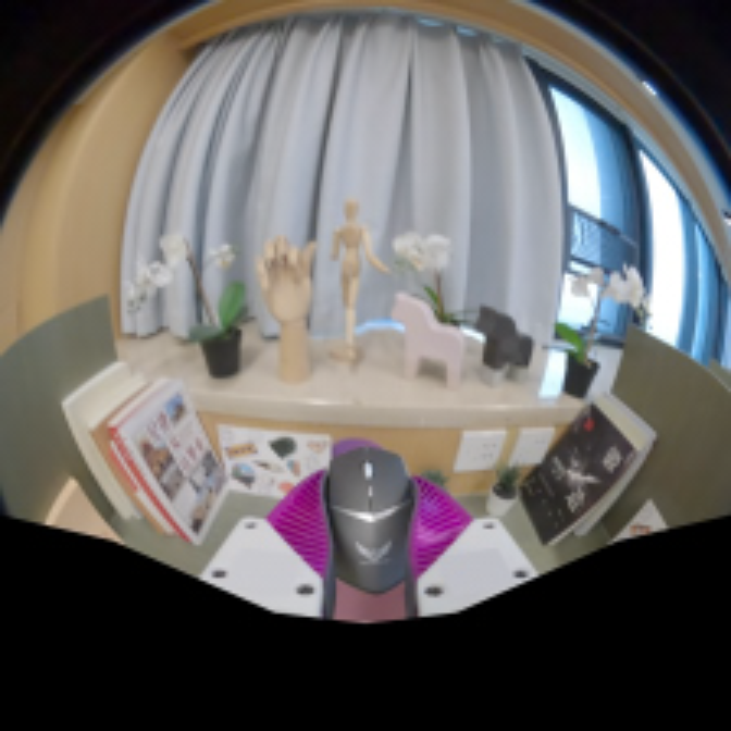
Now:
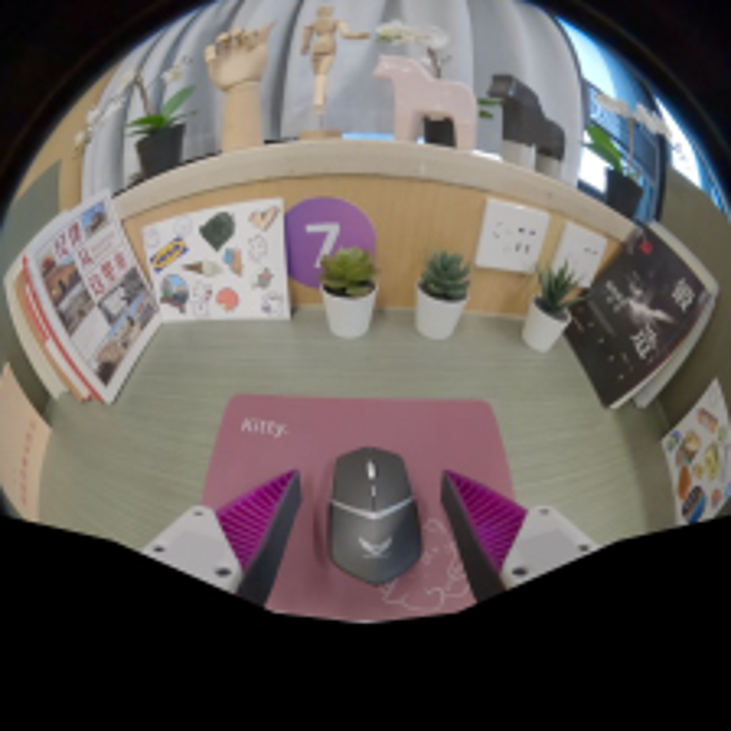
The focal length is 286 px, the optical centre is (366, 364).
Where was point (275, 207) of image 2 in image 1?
[325, 441]
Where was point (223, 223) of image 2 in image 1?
[287, 443]
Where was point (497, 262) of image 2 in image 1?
[468, 467]
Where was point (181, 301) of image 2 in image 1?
[248, 481]
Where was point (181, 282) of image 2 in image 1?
[249, 470]
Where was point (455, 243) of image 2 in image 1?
[440, 460]
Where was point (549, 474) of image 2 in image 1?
hidden
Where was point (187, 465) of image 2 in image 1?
hidden
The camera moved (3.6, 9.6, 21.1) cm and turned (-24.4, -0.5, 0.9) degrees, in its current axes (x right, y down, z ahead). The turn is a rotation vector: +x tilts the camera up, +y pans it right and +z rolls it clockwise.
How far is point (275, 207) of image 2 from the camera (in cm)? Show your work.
Match in image 1: (325, 441)
Lens distortion: too large to triangulate
Depth ≈ 26.6 cm
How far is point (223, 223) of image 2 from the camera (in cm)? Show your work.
Match in image 1: (287, 443)
Lens distortion: too large to triangulate
Depth ≈ 27.2 cm
